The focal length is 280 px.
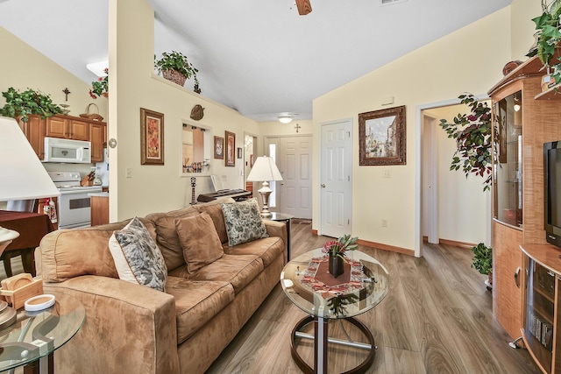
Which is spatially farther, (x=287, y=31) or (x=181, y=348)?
(x=287, y=31)

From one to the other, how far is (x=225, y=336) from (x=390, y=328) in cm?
120

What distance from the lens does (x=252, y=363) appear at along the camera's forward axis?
66.5 inches

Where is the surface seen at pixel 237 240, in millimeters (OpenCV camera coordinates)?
(-405, 509, 2666)

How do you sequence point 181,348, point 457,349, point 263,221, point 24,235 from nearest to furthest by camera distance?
point 181,348, point 457,349, point 24,235, point 263,221

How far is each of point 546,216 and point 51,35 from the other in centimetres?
586

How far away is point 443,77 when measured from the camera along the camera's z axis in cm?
353

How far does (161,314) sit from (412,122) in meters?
3.79

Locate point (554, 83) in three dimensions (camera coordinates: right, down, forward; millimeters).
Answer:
(1426, -539, 1457)

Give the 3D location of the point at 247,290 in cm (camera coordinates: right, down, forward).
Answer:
(-24, 76, 205)

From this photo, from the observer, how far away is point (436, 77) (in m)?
3.58

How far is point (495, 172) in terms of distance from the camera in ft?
7.18

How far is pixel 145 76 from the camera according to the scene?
3.32m

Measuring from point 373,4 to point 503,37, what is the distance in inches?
59.5

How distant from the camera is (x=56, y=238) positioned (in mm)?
1479

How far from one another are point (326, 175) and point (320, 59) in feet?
6.34

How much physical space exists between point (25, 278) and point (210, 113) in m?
4.04

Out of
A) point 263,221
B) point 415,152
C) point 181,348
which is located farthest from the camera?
point 415,152

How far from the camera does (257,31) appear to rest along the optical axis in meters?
3.50

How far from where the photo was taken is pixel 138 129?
10.6 feet

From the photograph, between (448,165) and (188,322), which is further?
(448,165)

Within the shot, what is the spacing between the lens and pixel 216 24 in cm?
346

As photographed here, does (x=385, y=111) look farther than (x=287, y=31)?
Yes
